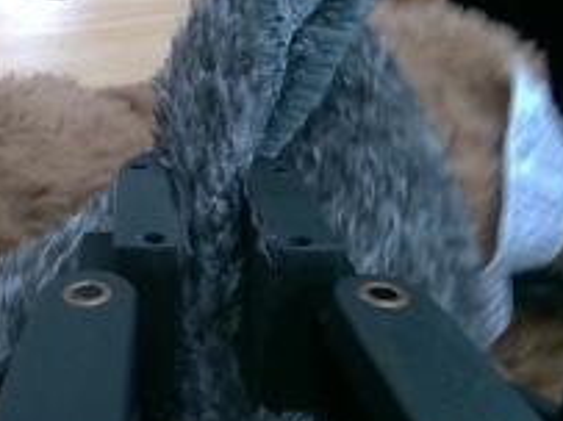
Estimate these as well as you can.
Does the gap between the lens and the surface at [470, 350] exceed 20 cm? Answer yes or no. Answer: No
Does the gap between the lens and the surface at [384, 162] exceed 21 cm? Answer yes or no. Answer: No
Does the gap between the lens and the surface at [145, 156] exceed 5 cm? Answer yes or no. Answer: Yes
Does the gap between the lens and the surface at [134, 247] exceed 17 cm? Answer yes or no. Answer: No
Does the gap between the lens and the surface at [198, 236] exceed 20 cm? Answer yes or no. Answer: No
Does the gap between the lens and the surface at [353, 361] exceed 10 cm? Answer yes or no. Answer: No
